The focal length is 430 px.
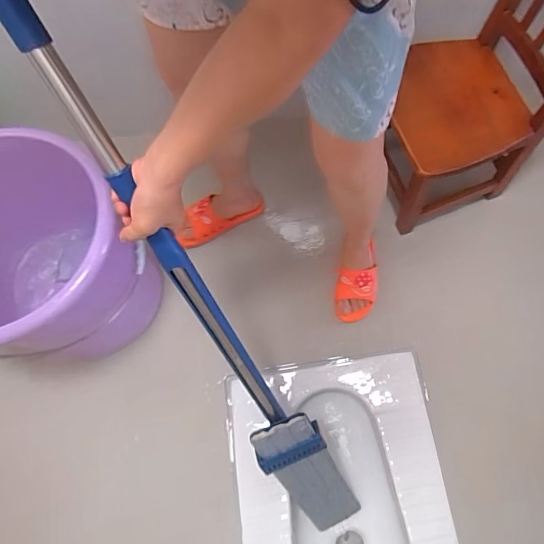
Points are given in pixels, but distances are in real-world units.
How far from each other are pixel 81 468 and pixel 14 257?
20.14 inches

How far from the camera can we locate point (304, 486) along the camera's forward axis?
34.70 inches

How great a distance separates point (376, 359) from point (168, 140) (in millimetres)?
739

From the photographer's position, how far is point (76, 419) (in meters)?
1.128

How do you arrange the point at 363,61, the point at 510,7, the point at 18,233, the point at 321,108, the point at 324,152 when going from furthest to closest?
the point at 18,233 > the point at 510,7 > the point at 324,152 > the point at 321,108 > the point at 363,61

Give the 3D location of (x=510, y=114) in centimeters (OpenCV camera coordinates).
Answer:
(50.4, -32.9, 84.1)

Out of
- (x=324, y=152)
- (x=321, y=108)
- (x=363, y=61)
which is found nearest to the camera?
(x=363, y=61)

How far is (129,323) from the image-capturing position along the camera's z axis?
1038 millimetres

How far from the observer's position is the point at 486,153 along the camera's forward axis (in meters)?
0.807

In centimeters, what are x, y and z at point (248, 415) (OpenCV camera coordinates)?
(-4.2, 32.3, 97.2)

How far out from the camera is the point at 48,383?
1148 millimetres

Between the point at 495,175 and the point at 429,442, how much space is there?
25.73 inches

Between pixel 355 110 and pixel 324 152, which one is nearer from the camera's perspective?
pixel 355 110

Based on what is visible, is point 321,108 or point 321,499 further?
point 321,499

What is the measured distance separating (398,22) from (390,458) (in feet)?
2.702

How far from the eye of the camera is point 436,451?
0.878 meters

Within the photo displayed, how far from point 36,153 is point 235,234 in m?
0.490

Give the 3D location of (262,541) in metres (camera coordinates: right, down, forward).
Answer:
(-0.010, 0.550, 0.873)

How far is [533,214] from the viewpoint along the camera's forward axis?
1.310 m

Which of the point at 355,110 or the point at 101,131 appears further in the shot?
the point at 355,110

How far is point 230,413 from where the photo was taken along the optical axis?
973 mm

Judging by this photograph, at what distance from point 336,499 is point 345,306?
431 millimetres

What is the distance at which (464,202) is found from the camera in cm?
103.8
